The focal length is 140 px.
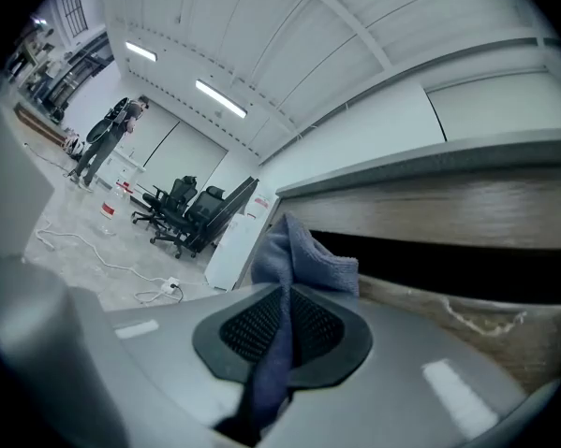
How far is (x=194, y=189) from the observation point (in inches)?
93.44

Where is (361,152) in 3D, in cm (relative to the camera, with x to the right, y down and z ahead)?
(60.9, -53.7, 89.1)

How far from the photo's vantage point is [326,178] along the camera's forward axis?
0.144 metres

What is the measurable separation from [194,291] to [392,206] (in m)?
1.399

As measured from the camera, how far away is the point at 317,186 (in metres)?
0.159

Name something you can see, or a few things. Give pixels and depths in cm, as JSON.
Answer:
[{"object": "blue cloth", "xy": [299, 258], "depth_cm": 10.6}]

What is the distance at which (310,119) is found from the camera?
183.9 cm

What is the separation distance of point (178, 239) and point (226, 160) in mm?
2531

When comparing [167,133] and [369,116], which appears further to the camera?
[167,133]

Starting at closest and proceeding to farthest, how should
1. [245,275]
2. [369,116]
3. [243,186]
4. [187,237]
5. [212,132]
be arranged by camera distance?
[245,275]
[369,116]
[187,237]
[243,186]
[212,132]

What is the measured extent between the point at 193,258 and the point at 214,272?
2.369ft

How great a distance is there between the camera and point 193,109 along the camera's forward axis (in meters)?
2.730

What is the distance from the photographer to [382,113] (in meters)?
0.843

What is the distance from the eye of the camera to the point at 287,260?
113mm

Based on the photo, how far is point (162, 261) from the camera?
1177mm

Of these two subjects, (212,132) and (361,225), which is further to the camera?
(212,132)

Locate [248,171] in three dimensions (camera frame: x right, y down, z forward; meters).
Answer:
(-0.876, -1.417, 3.624)
